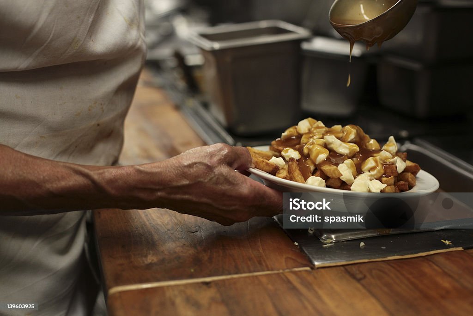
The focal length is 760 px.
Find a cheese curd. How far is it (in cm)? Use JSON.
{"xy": [341, 145], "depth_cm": 96.2}
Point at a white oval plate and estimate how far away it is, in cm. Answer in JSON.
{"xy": [296, 187], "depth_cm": 92.7}
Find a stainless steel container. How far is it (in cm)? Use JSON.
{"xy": [253, 74], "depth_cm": 137.1}
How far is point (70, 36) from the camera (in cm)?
98.3
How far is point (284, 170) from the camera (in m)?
0.964
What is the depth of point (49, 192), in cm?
90.1
